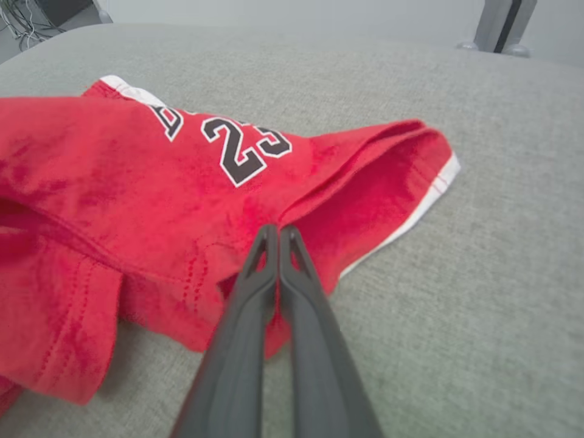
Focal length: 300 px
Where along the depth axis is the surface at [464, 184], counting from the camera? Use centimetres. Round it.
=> 14
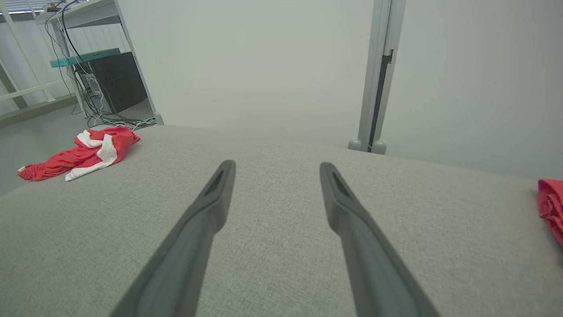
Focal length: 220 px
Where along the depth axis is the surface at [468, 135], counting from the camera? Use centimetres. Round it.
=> 52
